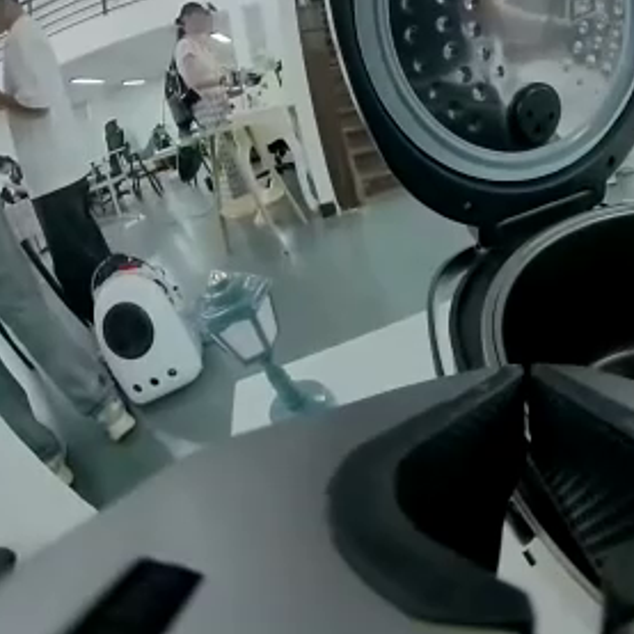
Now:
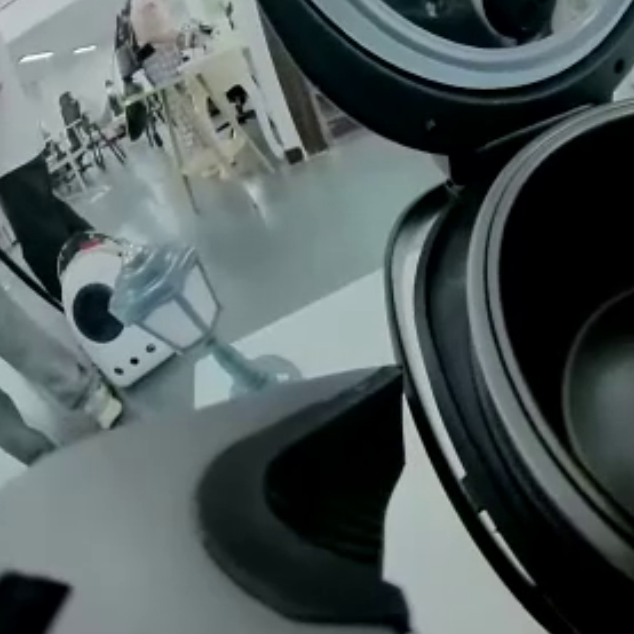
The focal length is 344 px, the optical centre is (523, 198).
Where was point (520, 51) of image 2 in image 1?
[533, 153]
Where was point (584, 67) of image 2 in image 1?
[582, 164]
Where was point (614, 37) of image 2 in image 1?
[605, 141]
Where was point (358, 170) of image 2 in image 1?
[386, 229]
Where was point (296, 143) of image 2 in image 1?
[330, 198]
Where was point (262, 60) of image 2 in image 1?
[305, 119]
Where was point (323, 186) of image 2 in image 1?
[352, 240]
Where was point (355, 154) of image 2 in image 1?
[384, 214]
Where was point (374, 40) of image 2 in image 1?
[430, 146]
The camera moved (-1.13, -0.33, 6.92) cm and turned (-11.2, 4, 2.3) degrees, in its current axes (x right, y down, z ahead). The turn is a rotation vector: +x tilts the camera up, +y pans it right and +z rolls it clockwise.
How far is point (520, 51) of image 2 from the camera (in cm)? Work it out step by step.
Match in image 1: (533, 153)
Lens distortion: too large to triangulate
Depth by eye ≈ 17.7 cm
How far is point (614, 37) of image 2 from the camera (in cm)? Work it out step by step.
Match in image 1: (605, 141)
Lens distortion: too large to triangulate
Depth by eye ≈ 20.8 cm
